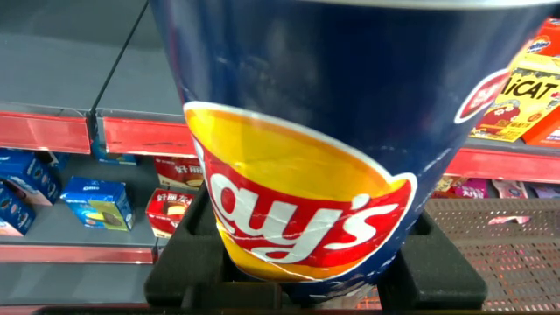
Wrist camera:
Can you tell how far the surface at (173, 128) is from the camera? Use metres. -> 0.284 m.
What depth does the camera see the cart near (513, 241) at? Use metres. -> 0.404 m.
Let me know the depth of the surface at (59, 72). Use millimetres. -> 309 mm.
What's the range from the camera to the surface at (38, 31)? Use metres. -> 0.344 m.
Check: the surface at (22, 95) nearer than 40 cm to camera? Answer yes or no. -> Yes.
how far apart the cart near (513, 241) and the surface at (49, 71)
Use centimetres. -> 63.0 cm.
